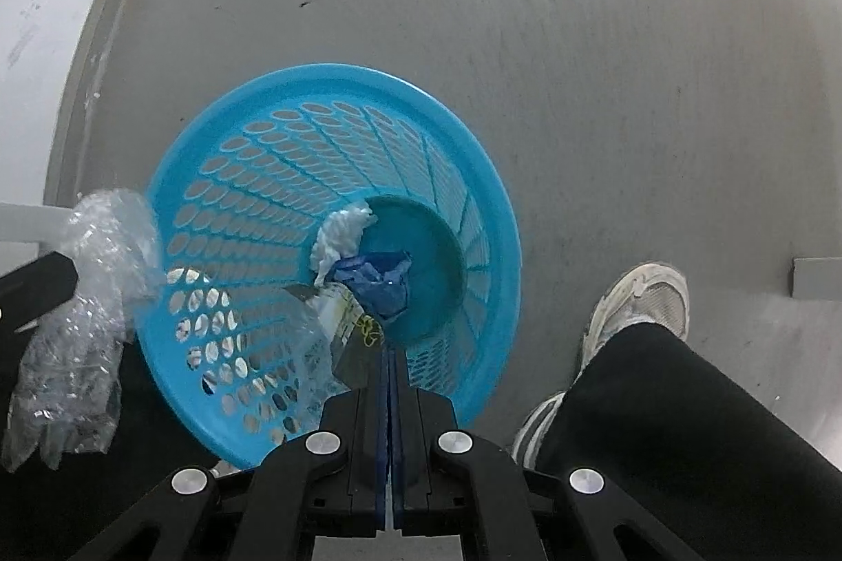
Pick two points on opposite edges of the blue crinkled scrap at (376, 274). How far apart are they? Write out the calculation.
Physical size: about 7.6 cm
Endpoints: (355, 256), (408, 301)
Apparent size = sqrt((408 - 355)^2 + (301 - 256)^2) = 70 px
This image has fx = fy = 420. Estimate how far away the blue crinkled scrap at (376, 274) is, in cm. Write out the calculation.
Distance = focal length * physical size / apparent size = 420 * 7.6 / 70 = 45.6 cm
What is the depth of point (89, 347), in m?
0.120
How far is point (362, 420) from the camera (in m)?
0.089
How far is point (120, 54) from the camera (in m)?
0.618
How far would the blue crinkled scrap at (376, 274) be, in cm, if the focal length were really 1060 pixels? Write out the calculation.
Distance = focal length * physical size / apparent size = 1060 * 7.6 / 70 = 115.1 cm
